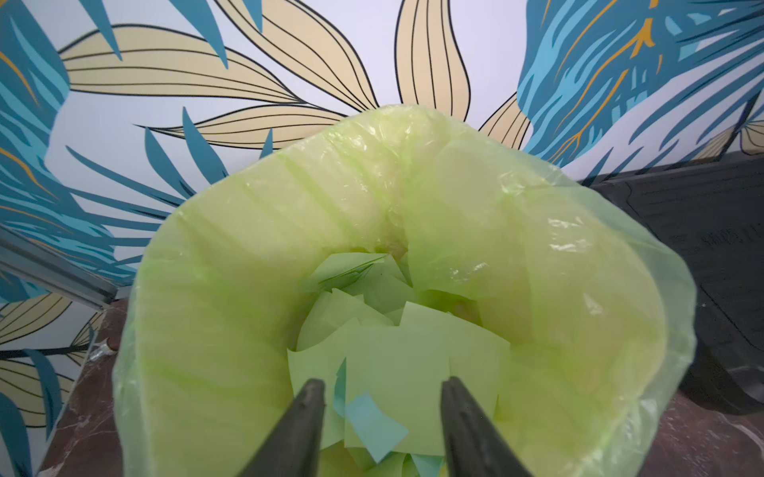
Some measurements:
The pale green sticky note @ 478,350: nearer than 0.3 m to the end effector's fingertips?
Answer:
yes
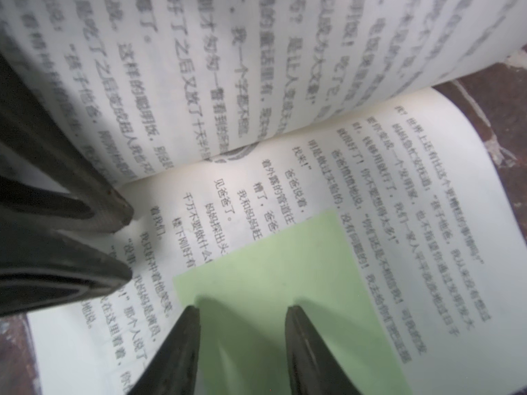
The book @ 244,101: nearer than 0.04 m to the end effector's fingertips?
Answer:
no
